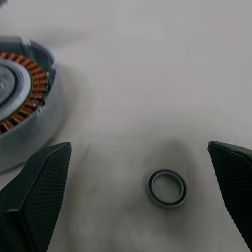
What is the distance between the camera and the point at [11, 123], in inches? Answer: 4.1 in
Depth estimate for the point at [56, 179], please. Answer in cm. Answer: 7.7 cm
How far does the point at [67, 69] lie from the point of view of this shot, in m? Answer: 0.161 m
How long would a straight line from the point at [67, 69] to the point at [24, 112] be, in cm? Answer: 6.6 cm
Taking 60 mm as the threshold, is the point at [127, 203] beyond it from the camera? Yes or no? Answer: yes
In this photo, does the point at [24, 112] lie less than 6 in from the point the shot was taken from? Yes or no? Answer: yes
